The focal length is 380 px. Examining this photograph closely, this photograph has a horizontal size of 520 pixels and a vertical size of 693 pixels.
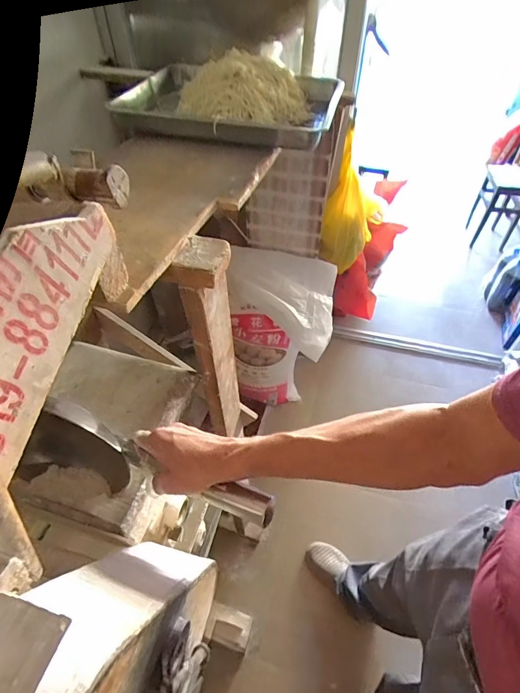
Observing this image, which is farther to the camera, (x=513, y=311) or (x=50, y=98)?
(x=513, y=311)

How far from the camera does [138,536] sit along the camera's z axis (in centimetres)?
54.2

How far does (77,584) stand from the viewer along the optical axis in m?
0.33

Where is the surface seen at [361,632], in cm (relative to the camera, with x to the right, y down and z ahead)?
(30.2, 85.5, 112.7)

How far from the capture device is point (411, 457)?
15.77 inches

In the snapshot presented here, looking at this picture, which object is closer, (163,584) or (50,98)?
(163,584)

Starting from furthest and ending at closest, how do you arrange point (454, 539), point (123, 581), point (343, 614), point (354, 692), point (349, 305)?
point (349, 305) > point (343, 614) > point (354, 692) > point (454, 539) > point (123, 581)

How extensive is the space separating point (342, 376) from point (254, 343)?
0.51 metres

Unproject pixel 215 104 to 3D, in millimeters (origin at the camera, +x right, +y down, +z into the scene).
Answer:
(-92, -501, 783)

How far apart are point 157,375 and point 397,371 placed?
132.7cm

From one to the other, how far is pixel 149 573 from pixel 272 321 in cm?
99.6

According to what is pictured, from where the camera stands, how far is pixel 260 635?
1125 millimetres

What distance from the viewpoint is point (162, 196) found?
26.95 inches

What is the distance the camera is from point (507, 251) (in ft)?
6.82

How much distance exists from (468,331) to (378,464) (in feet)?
5.75

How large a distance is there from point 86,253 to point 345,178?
1.23m

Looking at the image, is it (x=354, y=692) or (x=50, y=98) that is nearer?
(x=354, y=692)

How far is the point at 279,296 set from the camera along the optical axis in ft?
4.04

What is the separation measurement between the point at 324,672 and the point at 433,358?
1326mm

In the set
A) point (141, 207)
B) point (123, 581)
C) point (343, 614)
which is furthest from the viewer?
point (343, 614)

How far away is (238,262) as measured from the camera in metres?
1.29

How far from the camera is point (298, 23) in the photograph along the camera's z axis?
126.2cm

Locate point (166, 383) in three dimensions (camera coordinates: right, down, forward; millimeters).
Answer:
(-166, 65, 671)
